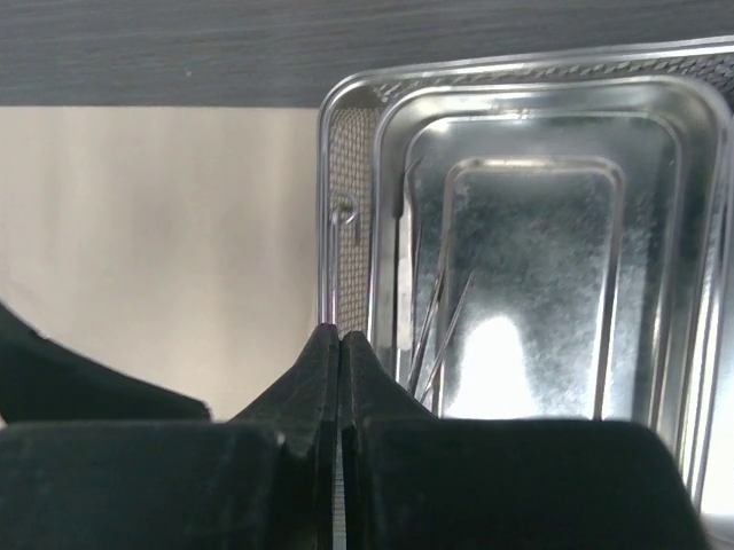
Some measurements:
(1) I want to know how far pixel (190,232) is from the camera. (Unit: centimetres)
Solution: about 36.1 cm
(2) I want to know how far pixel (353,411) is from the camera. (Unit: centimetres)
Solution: about 8.4 cm
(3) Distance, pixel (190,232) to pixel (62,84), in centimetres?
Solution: about 17.1 cm
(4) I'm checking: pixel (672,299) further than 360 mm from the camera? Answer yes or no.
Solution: no
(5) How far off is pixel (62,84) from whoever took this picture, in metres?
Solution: about 0.390 m
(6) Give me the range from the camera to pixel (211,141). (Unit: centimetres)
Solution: about 34.9 cm
